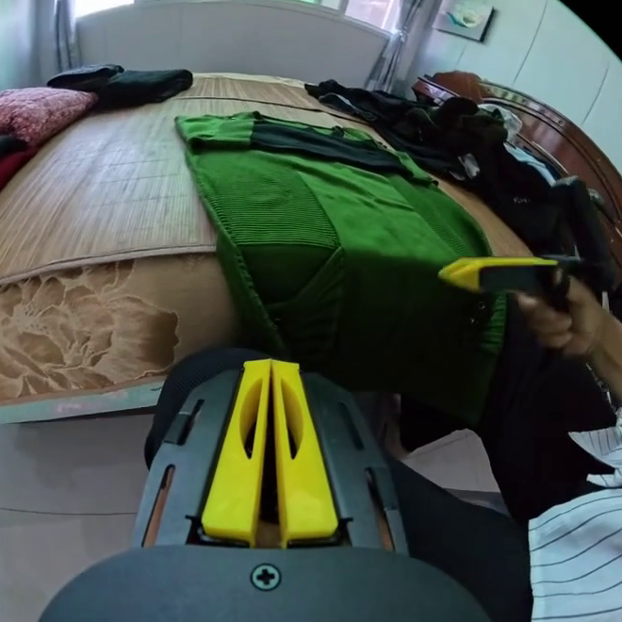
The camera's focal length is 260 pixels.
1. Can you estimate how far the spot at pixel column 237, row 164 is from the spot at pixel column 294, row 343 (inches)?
15.8
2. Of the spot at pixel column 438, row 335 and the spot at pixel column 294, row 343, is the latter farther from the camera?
No
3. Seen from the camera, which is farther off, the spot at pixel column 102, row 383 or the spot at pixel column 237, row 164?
spot at pixel column 237, row 164
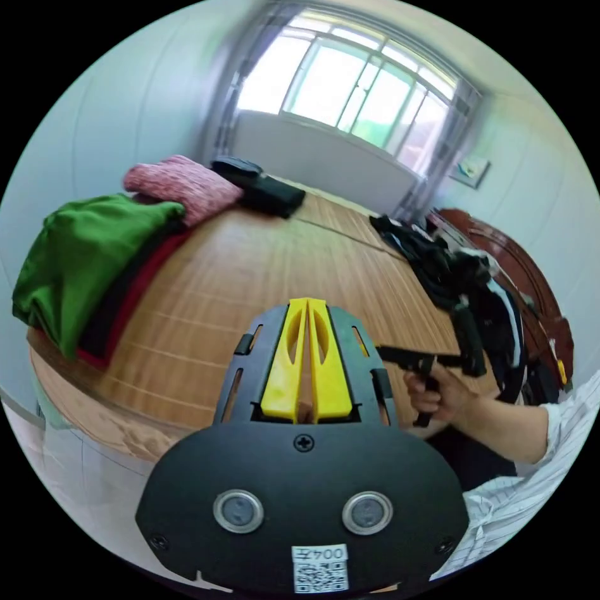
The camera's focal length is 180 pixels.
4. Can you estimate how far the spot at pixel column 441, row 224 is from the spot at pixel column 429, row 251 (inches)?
75.4
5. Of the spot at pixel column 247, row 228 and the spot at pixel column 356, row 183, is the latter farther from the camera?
Yes
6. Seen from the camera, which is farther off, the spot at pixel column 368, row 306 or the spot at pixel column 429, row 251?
spot at pixel column 429, row 251
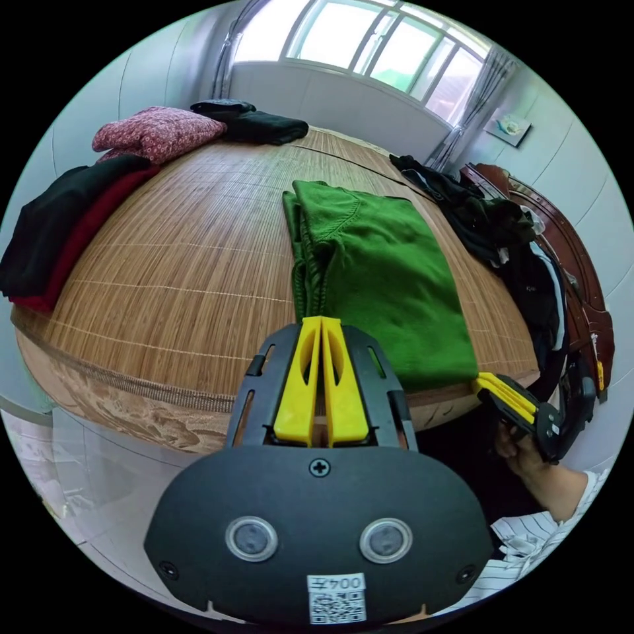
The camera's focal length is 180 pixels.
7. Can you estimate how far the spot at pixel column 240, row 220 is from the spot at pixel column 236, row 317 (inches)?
9.2
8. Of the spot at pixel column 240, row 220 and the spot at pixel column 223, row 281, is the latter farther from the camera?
No
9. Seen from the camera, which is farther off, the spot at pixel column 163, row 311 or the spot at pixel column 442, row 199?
spot at pixel column 442, row 199
